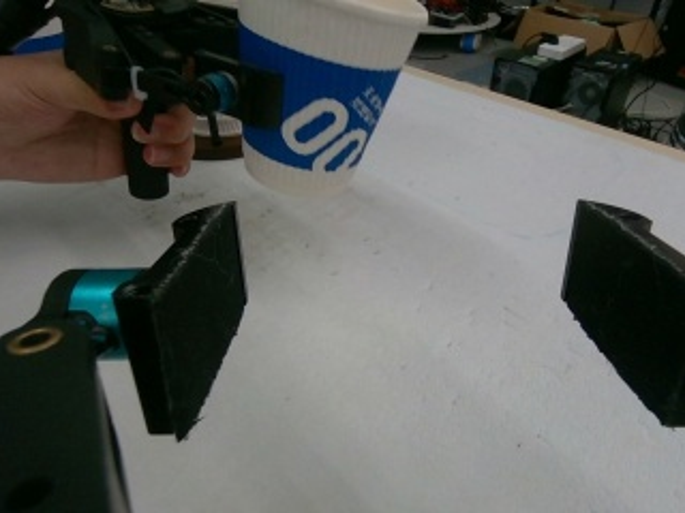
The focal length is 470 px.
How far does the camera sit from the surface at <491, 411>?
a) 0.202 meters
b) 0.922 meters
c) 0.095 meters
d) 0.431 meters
a
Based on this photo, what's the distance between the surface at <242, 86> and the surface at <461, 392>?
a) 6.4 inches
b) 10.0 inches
a
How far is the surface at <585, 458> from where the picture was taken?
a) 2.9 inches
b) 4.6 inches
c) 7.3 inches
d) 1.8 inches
c
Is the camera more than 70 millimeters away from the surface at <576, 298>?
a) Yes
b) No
a
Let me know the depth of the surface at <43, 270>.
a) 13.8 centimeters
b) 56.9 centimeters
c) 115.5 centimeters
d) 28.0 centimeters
d
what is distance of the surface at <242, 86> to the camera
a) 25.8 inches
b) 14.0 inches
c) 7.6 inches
c
